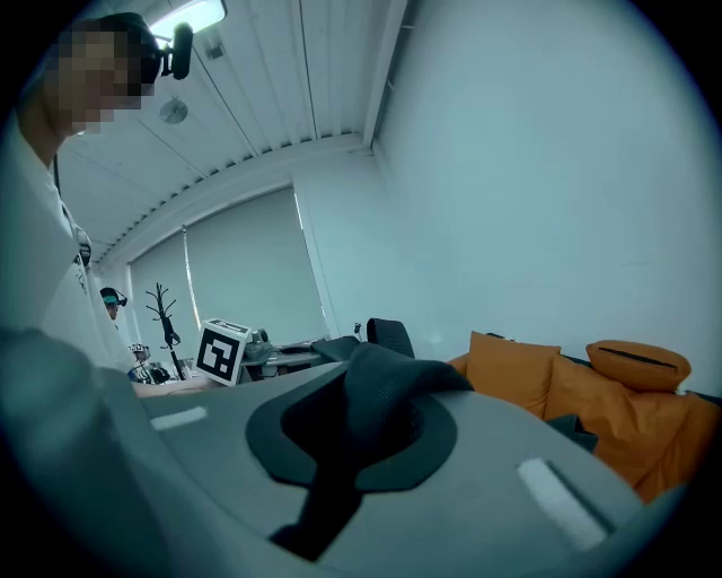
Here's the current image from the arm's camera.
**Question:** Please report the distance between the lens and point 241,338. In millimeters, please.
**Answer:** 178 mm

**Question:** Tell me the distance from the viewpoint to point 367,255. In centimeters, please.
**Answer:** 184.2 cm

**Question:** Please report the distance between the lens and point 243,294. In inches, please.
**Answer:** 76.3 in

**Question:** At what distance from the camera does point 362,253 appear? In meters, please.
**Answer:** 1.840 m

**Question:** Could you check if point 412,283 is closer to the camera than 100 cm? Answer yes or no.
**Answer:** no

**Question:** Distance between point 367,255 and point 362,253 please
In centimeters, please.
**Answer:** 5.5 cm

